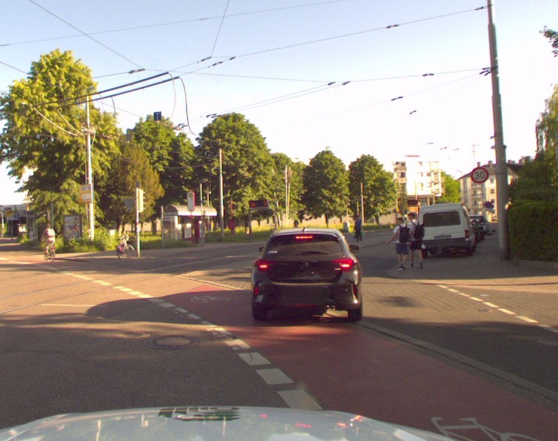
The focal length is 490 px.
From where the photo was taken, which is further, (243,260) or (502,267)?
(243,260)

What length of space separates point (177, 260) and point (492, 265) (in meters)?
11.7

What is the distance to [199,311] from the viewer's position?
8.67 m

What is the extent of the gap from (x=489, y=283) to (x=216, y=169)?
39009 millimetres

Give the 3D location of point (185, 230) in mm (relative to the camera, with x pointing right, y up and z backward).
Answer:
(-7828, -783, -38593)

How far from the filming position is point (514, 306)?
9455 mm

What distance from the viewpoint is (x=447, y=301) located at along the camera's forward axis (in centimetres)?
997

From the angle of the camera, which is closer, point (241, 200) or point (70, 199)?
point (70, 199)

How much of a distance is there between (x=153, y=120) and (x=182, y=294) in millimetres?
7846

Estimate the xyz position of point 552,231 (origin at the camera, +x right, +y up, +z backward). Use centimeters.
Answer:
(735, -30, -1536)

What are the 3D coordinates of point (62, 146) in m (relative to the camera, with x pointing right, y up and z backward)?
(-16.60, 5.58, -35.04)

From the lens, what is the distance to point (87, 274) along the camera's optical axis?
15.9 metres

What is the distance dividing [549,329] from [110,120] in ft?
116

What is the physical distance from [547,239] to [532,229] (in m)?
0.53

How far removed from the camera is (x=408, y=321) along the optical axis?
7867 millimetres

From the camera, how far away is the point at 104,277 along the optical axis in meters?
14.6

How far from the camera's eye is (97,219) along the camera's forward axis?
39203mm

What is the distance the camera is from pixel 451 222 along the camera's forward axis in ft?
71.8

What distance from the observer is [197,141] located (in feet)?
170

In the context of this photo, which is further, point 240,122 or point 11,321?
point 240,122

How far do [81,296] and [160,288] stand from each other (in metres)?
1.99

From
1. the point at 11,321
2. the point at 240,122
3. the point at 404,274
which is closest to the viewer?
the point at 11,321

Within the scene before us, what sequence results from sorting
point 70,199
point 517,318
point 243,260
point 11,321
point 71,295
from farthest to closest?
point 70,199
point 243,260
point 71,295
point 517,318
point 11,321
